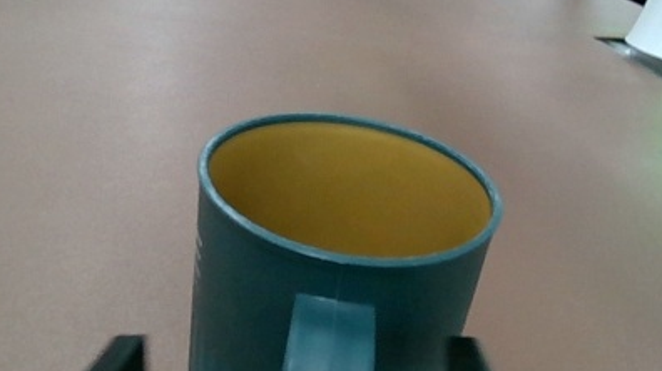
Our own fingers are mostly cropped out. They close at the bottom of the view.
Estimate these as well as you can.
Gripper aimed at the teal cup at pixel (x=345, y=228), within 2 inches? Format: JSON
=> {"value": true}
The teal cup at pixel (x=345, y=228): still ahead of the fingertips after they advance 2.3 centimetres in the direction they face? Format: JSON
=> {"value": true}
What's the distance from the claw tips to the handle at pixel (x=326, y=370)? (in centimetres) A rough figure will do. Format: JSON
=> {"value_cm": 4}
